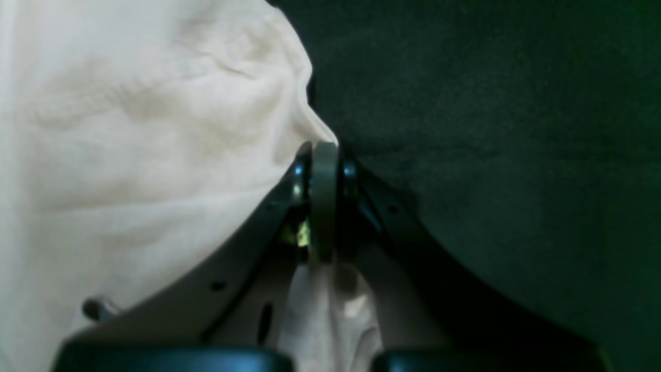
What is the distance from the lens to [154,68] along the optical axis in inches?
5.08

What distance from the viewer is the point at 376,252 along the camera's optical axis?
0.259 feet

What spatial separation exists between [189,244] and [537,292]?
6.90 inches

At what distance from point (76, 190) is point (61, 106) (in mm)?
41

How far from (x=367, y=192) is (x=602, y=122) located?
13.1 cm

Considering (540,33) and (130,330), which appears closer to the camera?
(130,330)

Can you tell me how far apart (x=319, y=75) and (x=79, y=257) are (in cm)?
15.4

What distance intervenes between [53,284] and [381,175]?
0.594 ft

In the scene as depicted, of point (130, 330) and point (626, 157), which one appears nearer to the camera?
point (130, 330)

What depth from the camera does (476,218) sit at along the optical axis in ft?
0.458

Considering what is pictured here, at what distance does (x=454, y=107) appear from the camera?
0.134 metres

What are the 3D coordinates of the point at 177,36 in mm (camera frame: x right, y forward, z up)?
(-70, 130, 69)

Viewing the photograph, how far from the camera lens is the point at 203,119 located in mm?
131

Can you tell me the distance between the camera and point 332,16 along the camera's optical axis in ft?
0.432

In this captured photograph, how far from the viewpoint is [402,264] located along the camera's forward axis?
6.3cm

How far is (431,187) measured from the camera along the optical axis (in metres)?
0.138

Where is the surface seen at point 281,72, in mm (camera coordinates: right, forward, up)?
(-22, 127, 51)

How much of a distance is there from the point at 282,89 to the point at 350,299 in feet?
0.327

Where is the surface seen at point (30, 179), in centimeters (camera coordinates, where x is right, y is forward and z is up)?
(-15.0, 13.9, 0.4)

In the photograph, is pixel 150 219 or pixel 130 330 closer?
pixel 130 330

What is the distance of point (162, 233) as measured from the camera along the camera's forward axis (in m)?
0.138
